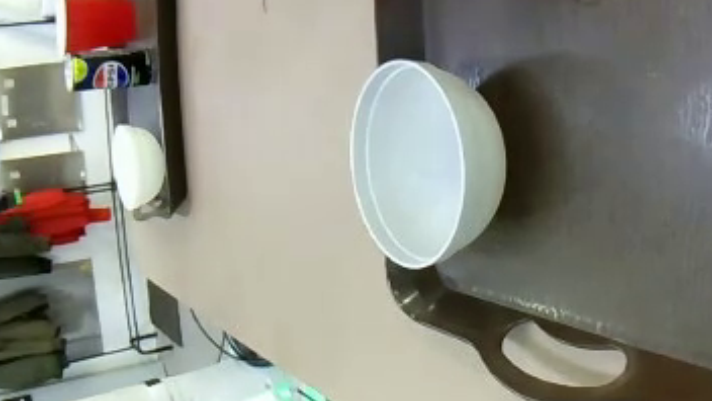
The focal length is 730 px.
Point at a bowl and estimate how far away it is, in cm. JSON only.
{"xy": [425, 134], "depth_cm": 43.5}
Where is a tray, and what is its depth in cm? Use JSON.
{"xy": [636, 35], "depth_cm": 31.7}
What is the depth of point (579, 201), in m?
0.365
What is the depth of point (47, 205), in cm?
374.9
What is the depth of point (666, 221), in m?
0.325
